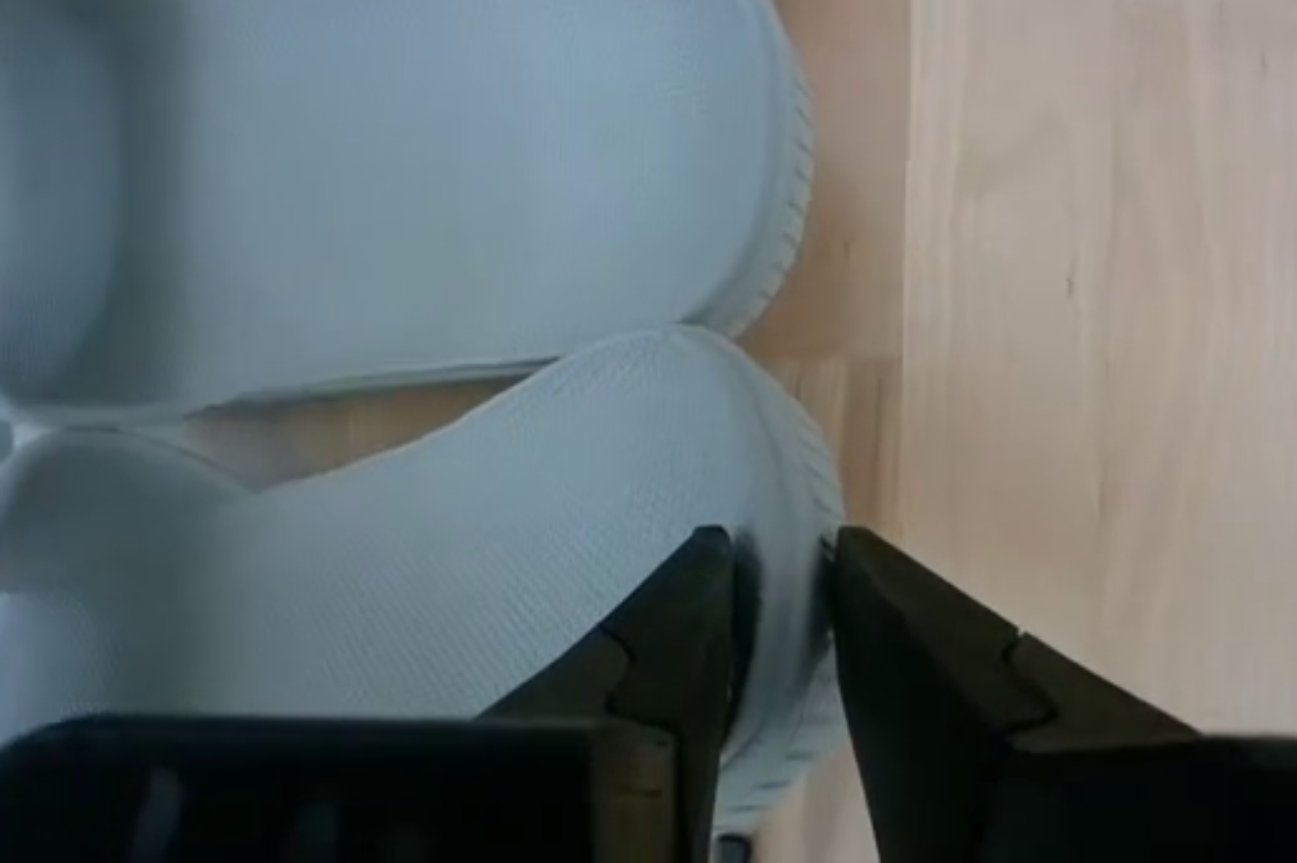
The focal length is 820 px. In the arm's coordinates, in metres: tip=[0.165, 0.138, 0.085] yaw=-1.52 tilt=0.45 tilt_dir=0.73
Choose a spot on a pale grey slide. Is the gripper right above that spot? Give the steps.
Pale grey slide: at (292, 176)
Where the gripper would land: (784, 562)
Error right in the picture ≈ -0.109 m
Error up in the picture ≈ 0.071 m
Picture right, in the arm's axes = (cos(yaw), sin(yaw)) = (cos(-1.52), sin(-1.52)) = (0.051, -0.999)
Picture up, in the arm's axes = (-sin(yaw), cos(yaw)) = (0.999, 0.051)
Move = error right × picture right + error up × picture up = -0.109 × (0.051, -0.999) + 0.071 × (0.999, 0.051) = (0.065, 0.113) m
Target = tip + move = (0.165, 0.138) + (0.065, 0.113) = (0.230, 0.251) m
Distance to move = √(0.065² + 0.113²) = 0.130 m
Lined up (within 0.02 m)? 0.130 ≥ 0.02, so no
